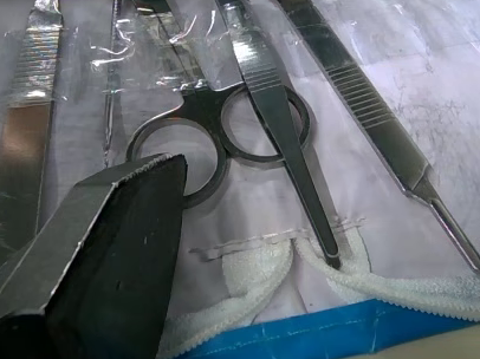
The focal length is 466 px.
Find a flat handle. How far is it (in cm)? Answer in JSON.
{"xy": [24, 106], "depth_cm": 11.9}
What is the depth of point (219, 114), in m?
0.123
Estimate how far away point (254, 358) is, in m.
0.088
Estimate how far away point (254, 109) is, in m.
0.125
